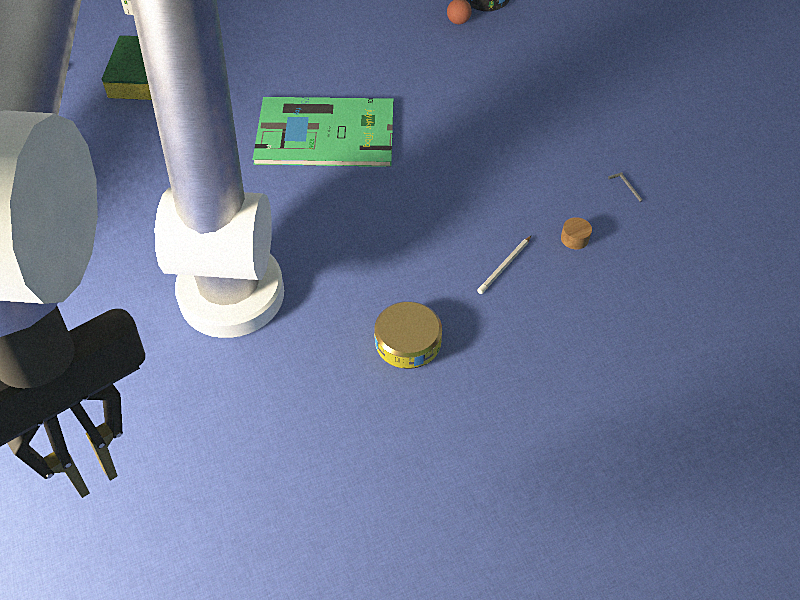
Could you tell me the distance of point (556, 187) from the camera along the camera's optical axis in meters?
1.23

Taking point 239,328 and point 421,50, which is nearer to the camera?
point 239,328

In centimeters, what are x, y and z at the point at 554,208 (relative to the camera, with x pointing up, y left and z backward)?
(13.2, -22.4, -120.7)

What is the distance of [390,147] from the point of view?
126.4 cm

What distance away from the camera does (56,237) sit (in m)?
0.46

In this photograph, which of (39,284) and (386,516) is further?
(386,516)

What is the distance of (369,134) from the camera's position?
4.202 ft

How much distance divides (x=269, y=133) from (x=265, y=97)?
84mm

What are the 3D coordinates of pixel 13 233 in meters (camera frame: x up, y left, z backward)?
(0.033, 0.194, -0.417)

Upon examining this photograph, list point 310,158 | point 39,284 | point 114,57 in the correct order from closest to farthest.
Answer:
point 39,284
point 310,158
point 114,57

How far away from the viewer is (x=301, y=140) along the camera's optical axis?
127.2 cm

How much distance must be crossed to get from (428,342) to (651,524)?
0.33 metres

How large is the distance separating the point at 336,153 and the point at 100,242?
364mm

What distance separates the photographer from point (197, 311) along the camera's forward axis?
1.05 meters

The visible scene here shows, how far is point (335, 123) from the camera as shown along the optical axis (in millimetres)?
1295

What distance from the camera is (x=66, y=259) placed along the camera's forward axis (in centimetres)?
47.9

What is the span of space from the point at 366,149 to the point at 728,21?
0.71 m

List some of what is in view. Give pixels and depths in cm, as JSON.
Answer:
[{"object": "sponge", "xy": [126, 71], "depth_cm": 132.4}, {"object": "cylinder", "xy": [576, 233], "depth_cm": 114.9}]
